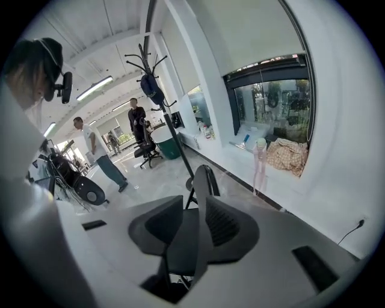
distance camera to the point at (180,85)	138.5 centimeters.
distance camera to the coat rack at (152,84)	62.9 centimeters.
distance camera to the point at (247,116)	90.4 centimeters.
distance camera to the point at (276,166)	51.9 centimeters.
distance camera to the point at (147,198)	130.2 centimeters.
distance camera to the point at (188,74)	105.6 centimeters.
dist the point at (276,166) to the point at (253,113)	60.6 centimeters.
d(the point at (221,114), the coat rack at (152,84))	71.2 centimeters.
